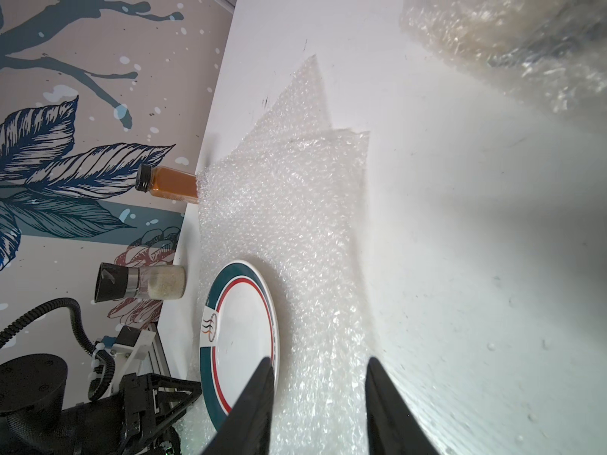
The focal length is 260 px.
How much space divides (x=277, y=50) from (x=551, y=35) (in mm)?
328

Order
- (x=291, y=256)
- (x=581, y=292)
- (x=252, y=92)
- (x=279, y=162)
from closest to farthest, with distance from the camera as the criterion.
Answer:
(x=581, y=292)
(x=291, y=256)
(x=279, y=162)
(x=252, y=92)

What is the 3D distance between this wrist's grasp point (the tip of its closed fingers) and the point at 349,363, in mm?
119

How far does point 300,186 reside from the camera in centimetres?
27.6

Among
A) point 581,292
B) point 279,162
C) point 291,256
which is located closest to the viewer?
point 581,292

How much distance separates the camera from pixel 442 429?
0.149 metres

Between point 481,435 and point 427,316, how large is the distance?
6.1 cm

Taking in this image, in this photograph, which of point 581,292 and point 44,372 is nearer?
point 581,292

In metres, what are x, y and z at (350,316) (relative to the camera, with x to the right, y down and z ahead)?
(0.038, 0.067, 0.205)

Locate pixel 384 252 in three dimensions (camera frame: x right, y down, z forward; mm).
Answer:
(62, 18, 191)

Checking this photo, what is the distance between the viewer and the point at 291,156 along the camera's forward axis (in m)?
0.296

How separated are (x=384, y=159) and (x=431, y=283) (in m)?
0.096

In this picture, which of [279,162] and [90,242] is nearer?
[279,162]

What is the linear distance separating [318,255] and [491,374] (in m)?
0.146

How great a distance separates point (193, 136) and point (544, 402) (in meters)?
0.670

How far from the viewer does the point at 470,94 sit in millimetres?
160

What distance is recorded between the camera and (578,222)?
4.55 inches

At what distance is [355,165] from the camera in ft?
0.731

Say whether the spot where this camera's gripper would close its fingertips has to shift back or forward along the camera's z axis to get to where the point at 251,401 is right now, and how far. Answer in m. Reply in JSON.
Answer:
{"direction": "back", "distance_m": 0.022}

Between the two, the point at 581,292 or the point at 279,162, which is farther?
the point at 279,162

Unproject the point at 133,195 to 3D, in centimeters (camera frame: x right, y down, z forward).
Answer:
(-36.4, -6.5, 57.1)

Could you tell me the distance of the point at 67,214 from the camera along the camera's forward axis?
51.8 centimetres

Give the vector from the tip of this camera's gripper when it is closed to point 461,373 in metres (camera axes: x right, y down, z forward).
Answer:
(0.086, 0.030, 0.049)

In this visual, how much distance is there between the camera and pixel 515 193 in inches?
5.35

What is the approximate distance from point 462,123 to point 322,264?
0.485 feet

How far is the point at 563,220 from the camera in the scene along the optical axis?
4.71 inches

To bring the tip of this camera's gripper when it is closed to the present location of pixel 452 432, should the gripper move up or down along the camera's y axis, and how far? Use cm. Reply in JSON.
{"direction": "down", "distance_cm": 6.2}
